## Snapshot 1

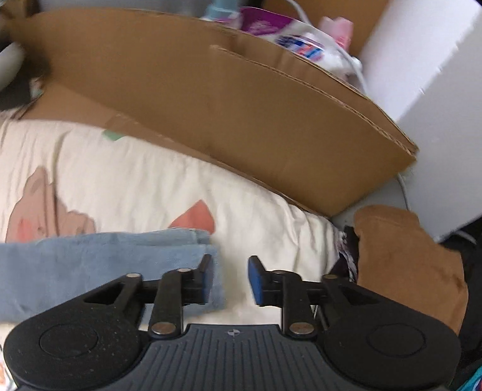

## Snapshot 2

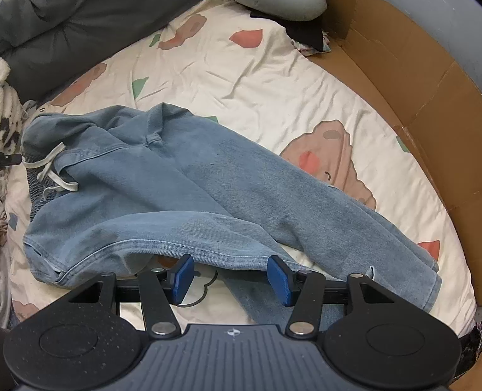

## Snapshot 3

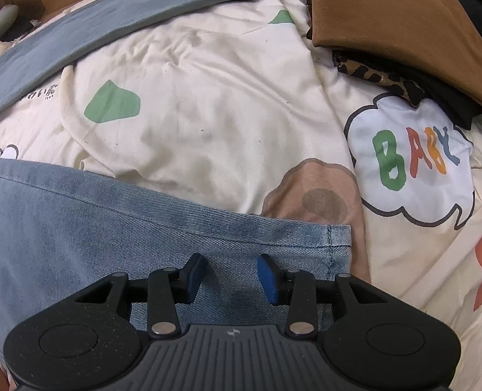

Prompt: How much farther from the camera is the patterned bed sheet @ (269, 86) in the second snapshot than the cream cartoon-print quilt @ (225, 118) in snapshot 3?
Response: 27.6 cm

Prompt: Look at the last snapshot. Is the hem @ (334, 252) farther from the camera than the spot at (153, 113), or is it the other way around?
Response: the spot at (153, 113)

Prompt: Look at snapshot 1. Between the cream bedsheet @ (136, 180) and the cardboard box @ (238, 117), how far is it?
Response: 17.8 cm

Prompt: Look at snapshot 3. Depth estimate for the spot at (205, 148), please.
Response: 16.4 cm

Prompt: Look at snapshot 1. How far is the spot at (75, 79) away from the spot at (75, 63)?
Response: 4.9 cm

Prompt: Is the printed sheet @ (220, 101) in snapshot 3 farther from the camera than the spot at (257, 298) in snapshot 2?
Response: no

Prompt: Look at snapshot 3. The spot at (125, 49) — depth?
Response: 21.0 cm

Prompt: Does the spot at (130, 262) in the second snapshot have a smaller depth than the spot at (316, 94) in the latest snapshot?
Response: no

